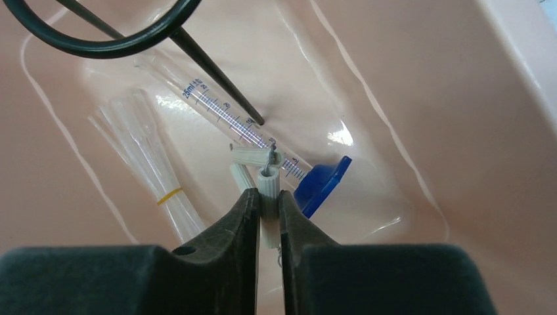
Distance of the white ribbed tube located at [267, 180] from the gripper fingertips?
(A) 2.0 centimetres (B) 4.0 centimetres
(A)
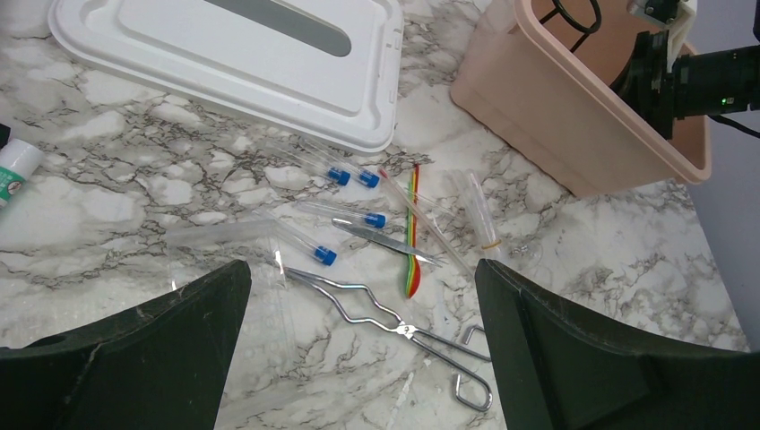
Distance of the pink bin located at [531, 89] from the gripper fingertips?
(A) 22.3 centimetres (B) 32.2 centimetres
(B)
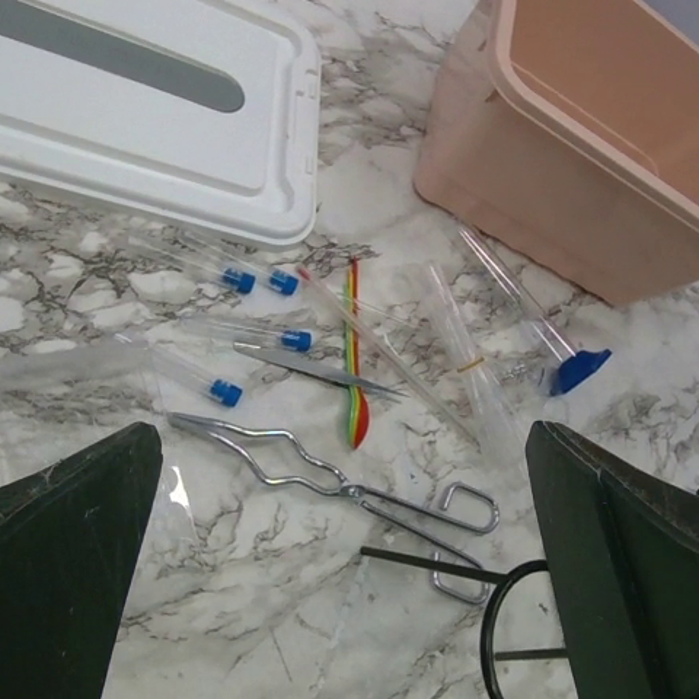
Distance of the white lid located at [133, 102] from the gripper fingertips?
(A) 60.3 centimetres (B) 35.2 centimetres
(B)
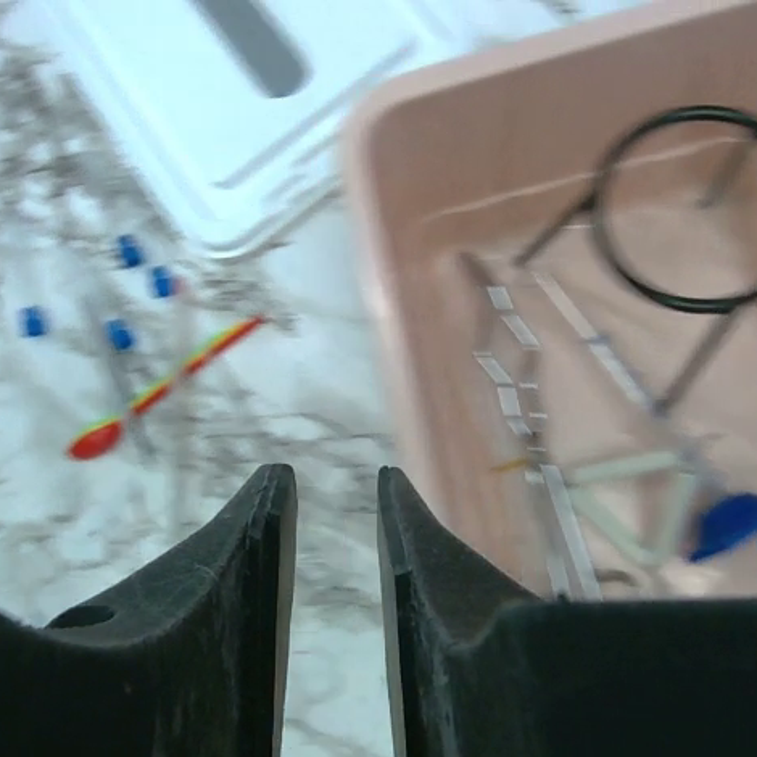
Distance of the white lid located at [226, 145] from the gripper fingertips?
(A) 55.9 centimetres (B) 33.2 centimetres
(B)
